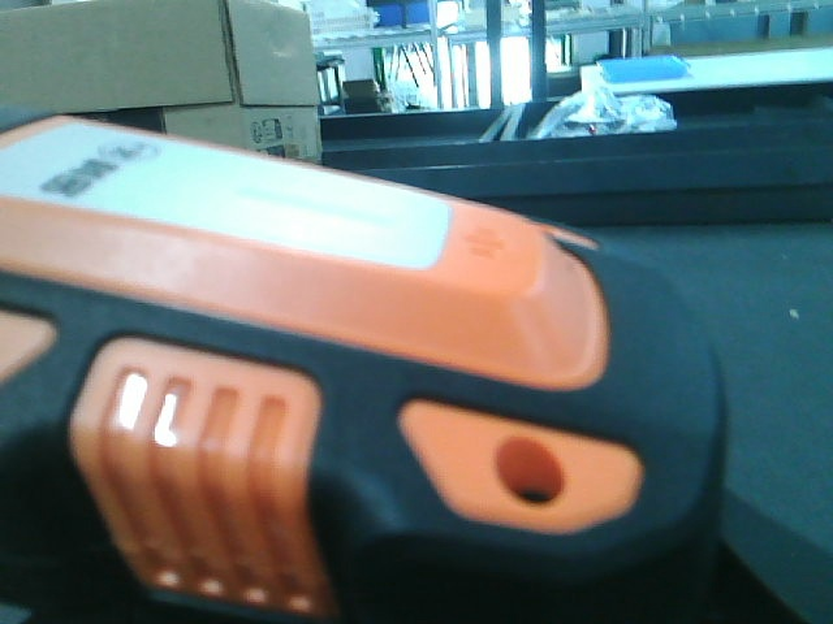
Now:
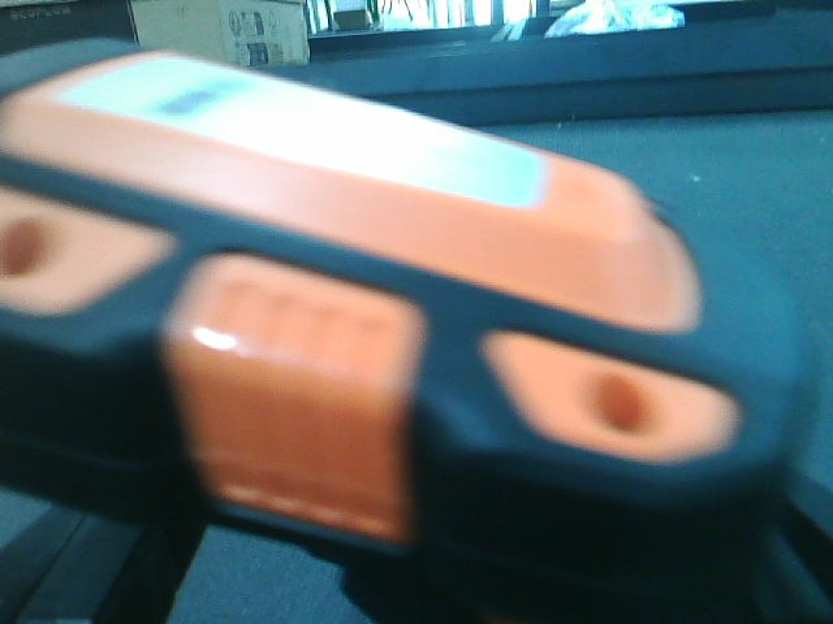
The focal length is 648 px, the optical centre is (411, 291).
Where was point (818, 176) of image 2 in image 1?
[778, 295]
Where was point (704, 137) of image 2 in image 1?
[679, 248]
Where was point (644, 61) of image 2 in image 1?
[625, 178]
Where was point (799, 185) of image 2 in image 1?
[761, 304]
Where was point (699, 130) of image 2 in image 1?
[675, 241]
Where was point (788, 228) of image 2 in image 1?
[746, 350]
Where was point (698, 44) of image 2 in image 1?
[672, 165]
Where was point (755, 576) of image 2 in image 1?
out of view
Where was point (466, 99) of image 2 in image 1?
hidden
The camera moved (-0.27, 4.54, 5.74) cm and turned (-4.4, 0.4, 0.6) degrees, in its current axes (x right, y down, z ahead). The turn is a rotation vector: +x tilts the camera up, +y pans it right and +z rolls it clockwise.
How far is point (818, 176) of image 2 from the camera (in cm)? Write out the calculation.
Same point in image 1: (778, 295)
Lens distortion: small
Corrected for the turn = (778, 295) rotated by (4.4, -0.4, -0.6) degrees = (773, 241)
Shift in y = 241 − 176 = 65 px
Pixels from centre = 241 − 291 = -50 px
Depth = (focal length × move down − pixels from centre × move ahead) / shift = (648 × 4.54 − (-50) × 5.74) / 65 = (2941.92 − (-287)) / 65 = 3228.92 / 65 = 49.7 cm
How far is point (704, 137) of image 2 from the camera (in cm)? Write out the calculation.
Same point in image 1: (679, 248)
Lens distortion: small
Corrected for the turn = (679, 248) rotated by (4.4, -0.4, -0.6) degrees = (675, 195)
Shift in y = 195 − 137 = 58 px
Pixels from centre = 195 − 291 = -96 px
Depth = (focal length × move down − pixels from centre × move ahead) / shift = (648 × 4.54 − (-96) × 5.74) / 58 = (2941.92 − (-551.04)) / 58 = 3492.96 / 58 = 60.2 cm
